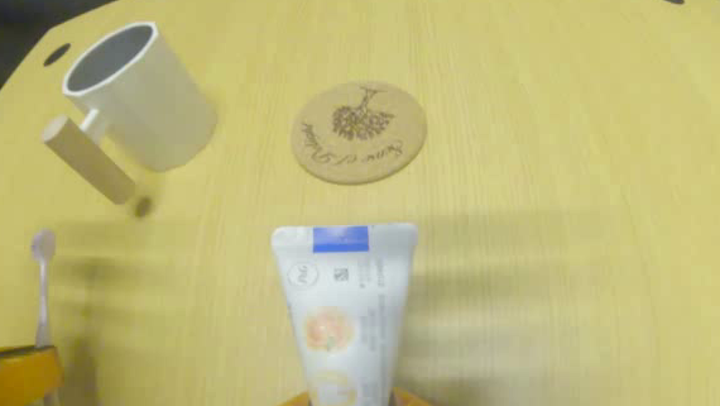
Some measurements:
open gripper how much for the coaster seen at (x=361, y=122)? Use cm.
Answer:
I'd estimate 9.0 centimeters.
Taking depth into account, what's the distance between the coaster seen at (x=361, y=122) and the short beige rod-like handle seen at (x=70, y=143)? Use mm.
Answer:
They're about 187 millimeters apart.
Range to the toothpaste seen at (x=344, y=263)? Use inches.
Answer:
I'd say 4.1 inches.
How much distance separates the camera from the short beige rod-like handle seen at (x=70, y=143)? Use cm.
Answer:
Estimated at 18.2 centimeters.
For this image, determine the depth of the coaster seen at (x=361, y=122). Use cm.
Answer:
About 26.8 centimeters from the camera.
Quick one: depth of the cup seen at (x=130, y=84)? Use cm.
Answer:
20.3 centimeters, roughly.
